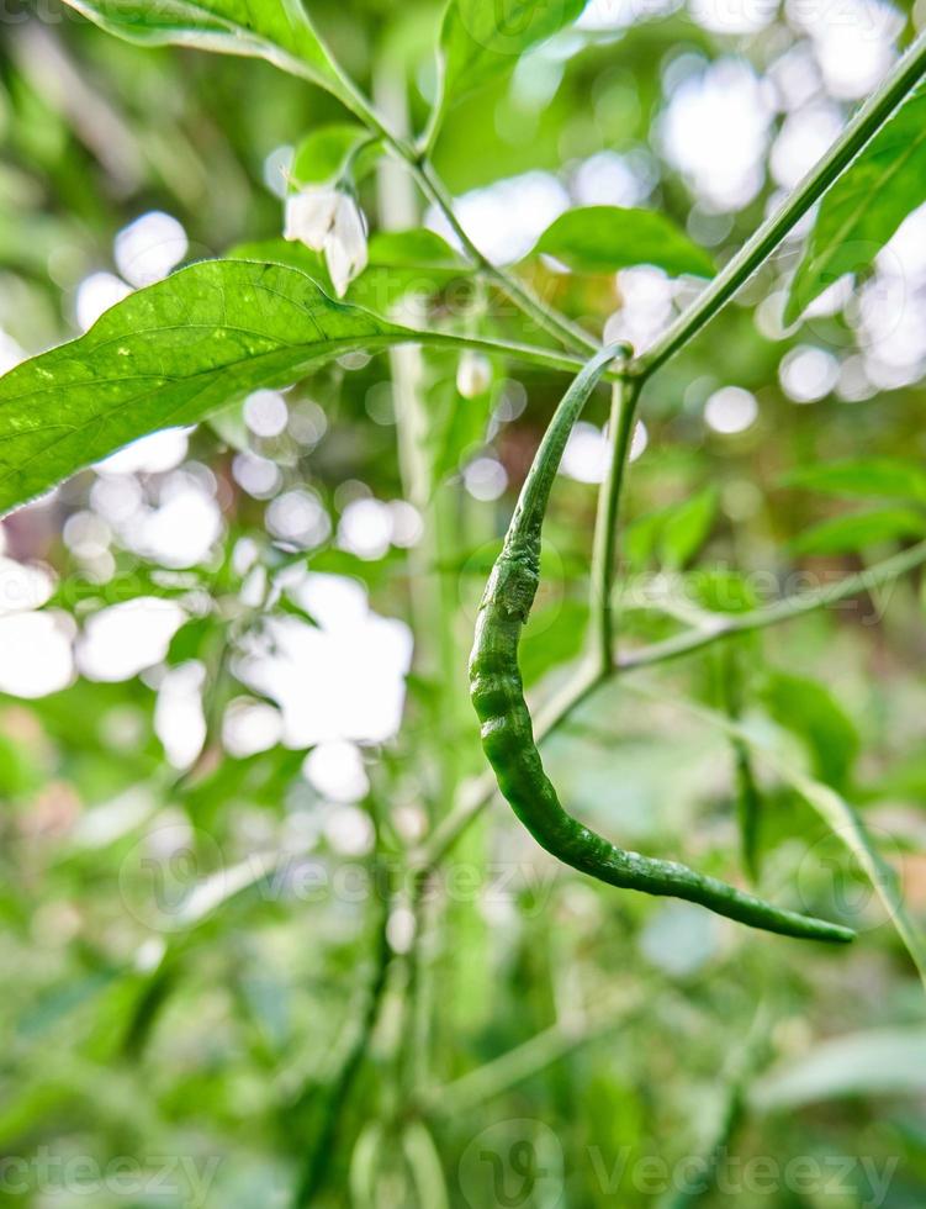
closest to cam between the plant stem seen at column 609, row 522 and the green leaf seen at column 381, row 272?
The plant stem

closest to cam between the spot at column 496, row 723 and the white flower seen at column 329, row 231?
The spot at column 496, row 723

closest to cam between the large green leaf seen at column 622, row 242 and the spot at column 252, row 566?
The large green leaf seen at column 622, row 242

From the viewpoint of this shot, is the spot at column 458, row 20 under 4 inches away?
No

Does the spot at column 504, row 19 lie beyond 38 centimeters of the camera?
No

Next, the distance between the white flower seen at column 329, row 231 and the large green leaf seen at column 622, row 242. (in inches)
2.0 inches

